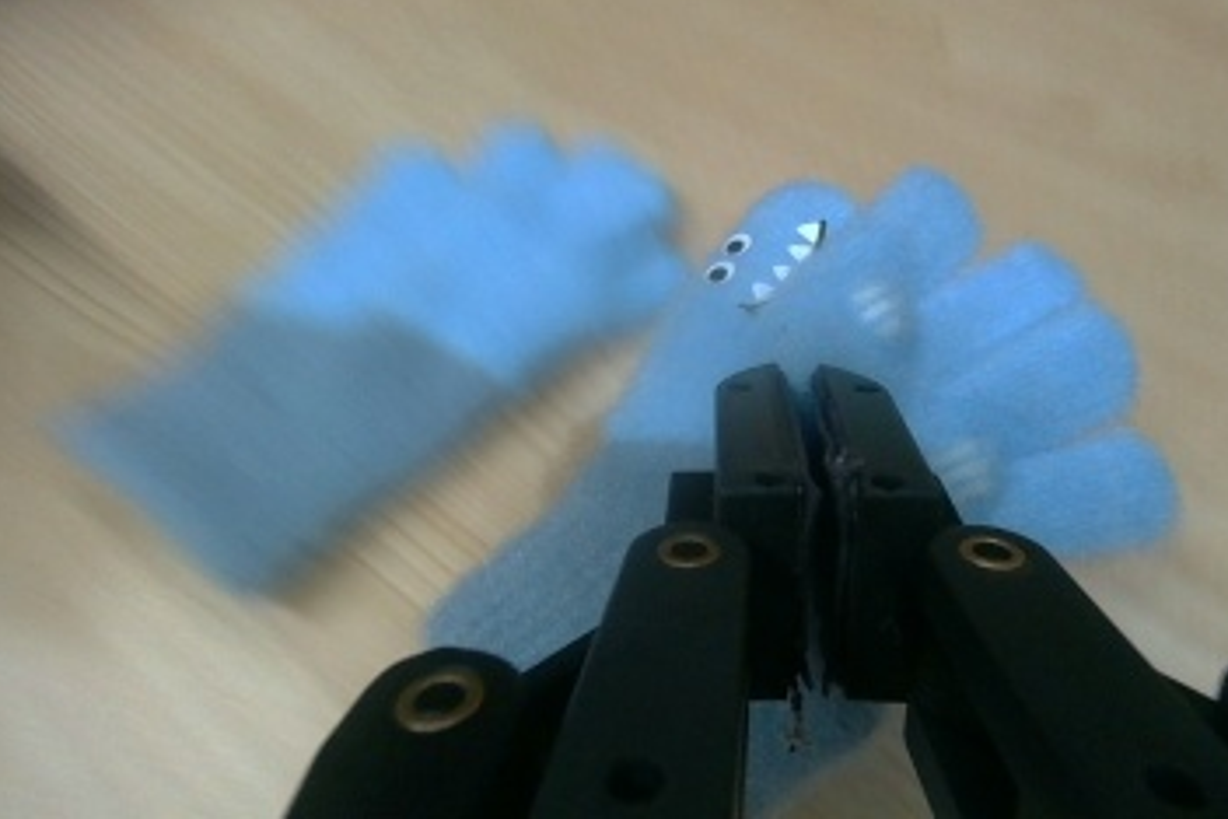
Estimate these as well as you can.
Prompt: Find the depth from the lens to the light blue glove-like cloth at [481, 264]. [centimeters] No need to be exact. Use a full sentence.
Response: From where the picture was taken, the light blue glove-like cloth at [481, 264] is about 17 centimeters away.

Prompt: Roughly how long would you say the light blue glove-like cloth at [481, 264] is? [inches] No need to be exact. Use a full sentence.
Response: The estimated length of the light blue glove-like cloth at [481, 264] is 5 inches.

